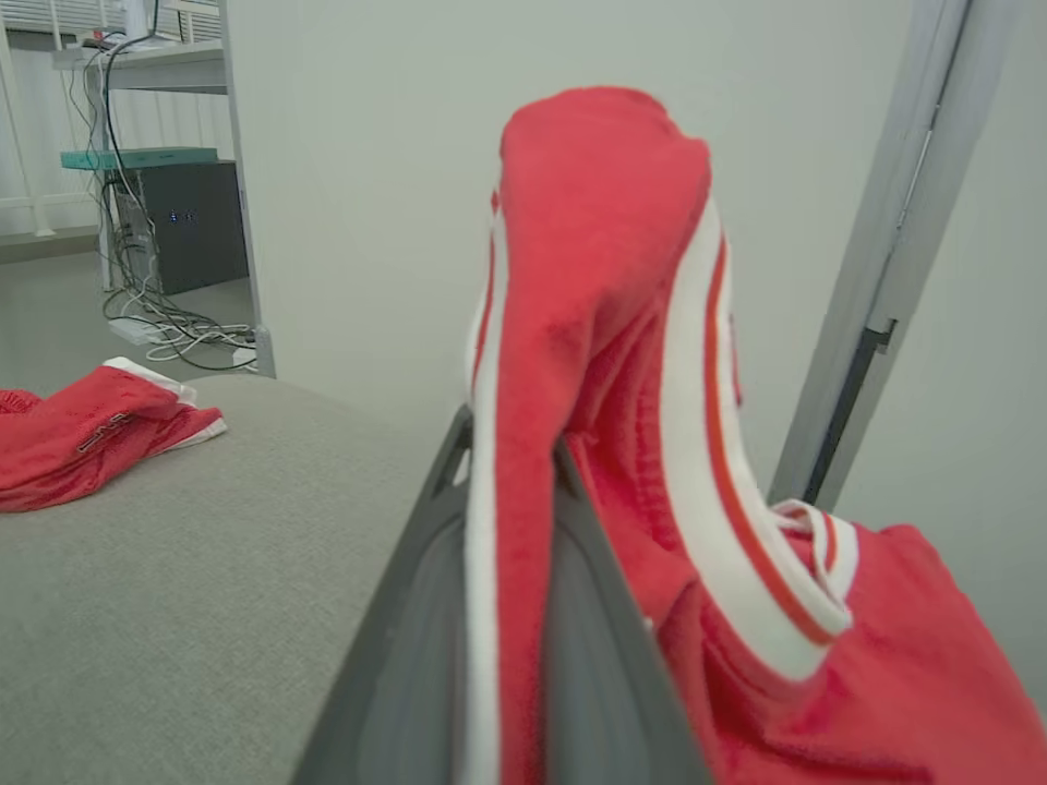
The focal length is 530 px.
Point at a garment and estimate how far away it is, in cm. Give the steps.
Position in the image: (35, 450)
Endpoints: (57, 393), (81, 496)
Apparent span = sqrt((81 - 57)^2 + (496 - 393)^2) = 106 px
Real span ≈ 8.1 cm
Depth = focal length * real span / apparent span = 530 * 8.1 / 106 = 40.5 cm
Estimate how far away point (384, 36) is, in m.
0.689
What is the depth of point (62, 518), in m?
0.364
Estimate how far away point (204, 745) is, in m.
0.234
